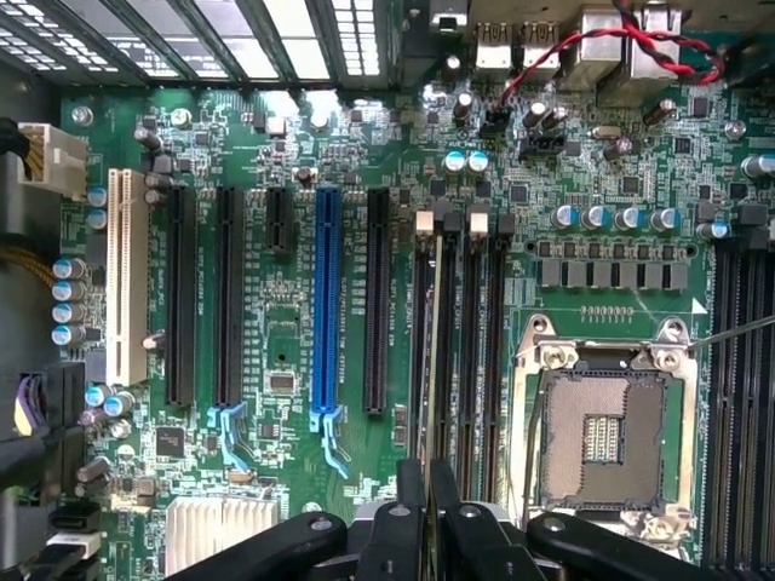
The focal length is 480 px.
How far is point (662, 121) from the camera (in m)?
0.195
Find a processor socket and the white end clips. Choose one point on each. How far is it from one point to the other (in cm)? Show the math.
Processor socket: pixel (602, 437), depth ≈ 19.8 cm
White end clips: pixel (424, 223), depth ≈ 18.0 cm
Difference in the image plane ≈ 11.5 cm
Depth difference = 19.8 − 18.0 = 1.8 cm
Distance = √(difference in the image plane² + depth difference²) = √(11.5² + 1.8²) = 11.6 cm
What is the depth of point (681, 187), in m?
0.196
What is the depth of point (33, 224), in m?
0.192
